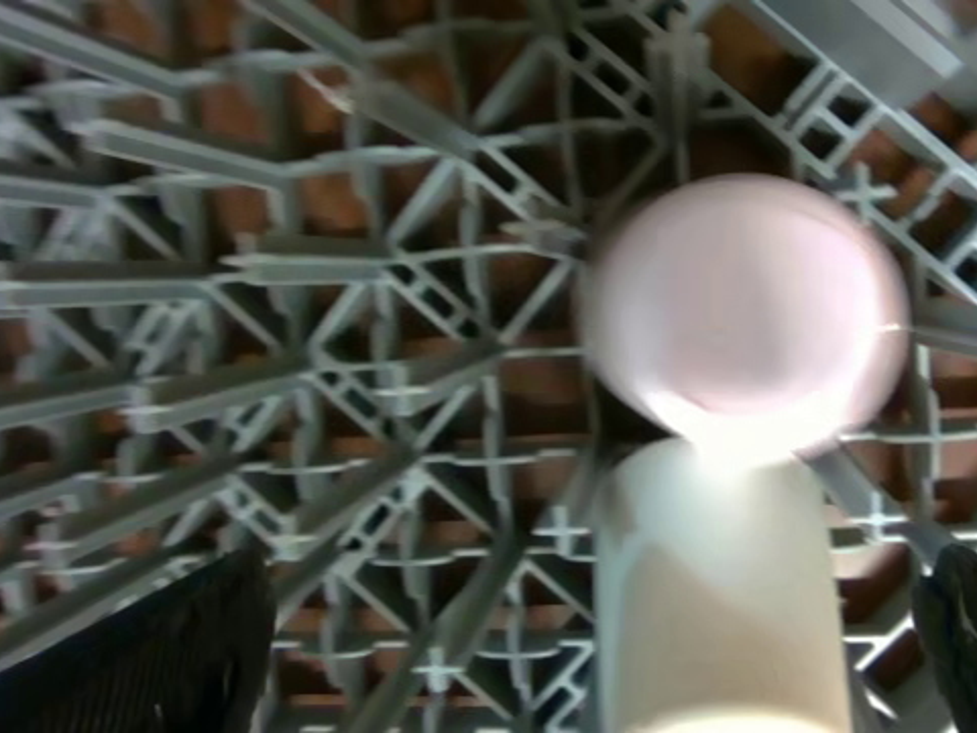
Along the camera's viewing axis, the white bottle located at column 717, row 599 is 164 mm out.
